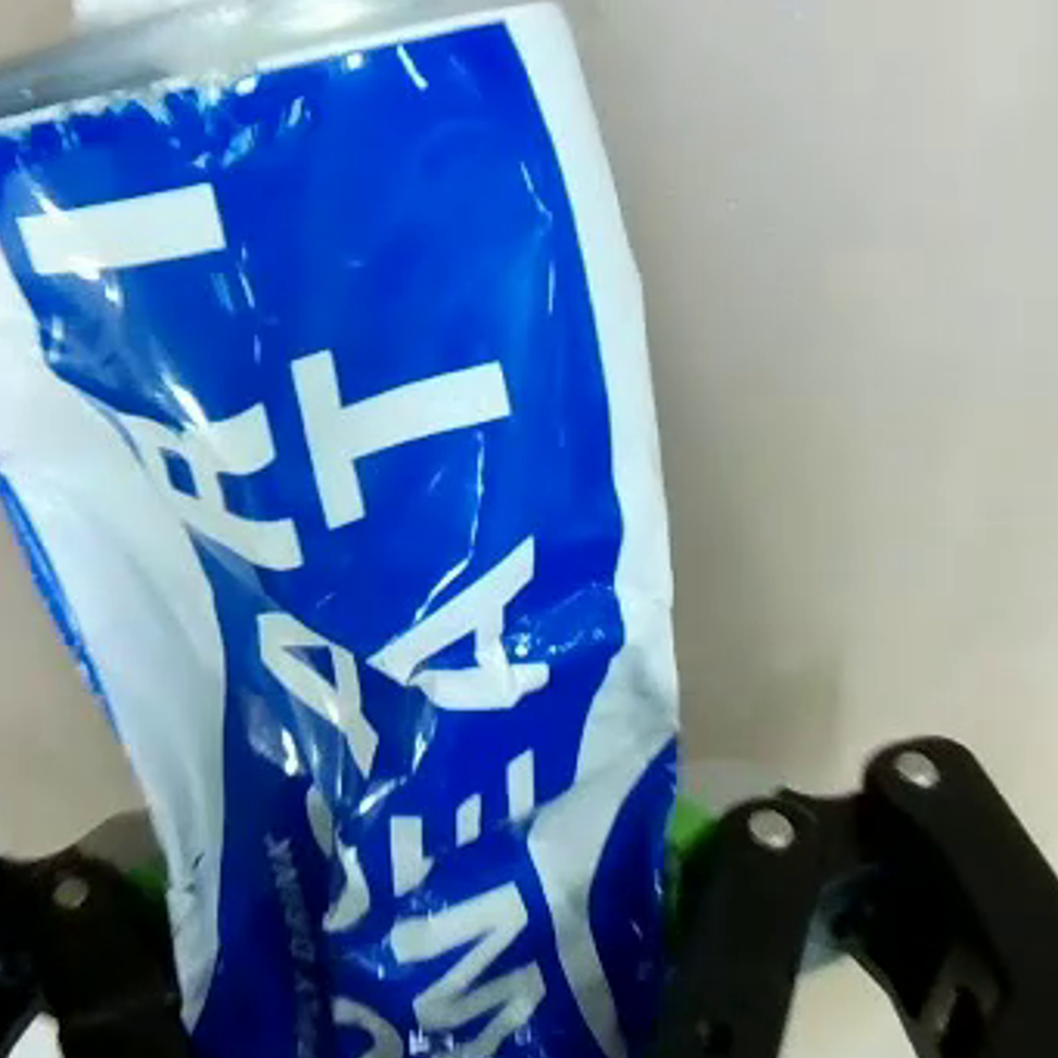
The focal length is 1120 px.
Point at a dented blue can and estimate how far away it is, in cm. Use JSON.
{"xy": [321, 525], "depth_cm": 9.2}
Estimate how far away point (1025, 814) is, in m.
0.152
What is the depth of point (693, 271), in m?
0.125
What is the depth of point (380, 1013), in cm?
9.8
